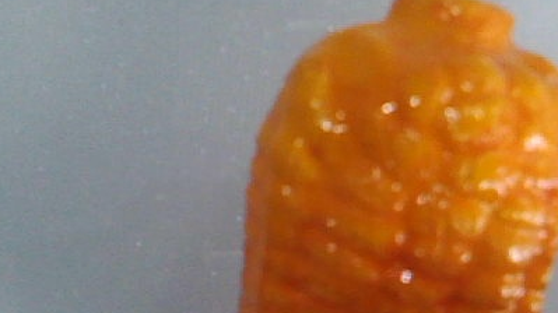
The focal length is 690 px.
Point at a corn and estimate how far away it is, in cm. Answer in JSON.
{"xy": [416, 183], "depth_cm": 8.2}
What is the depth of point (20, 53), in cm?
12.6
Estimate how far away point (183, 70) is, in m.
0.125
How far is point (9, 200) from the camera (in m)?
0.131
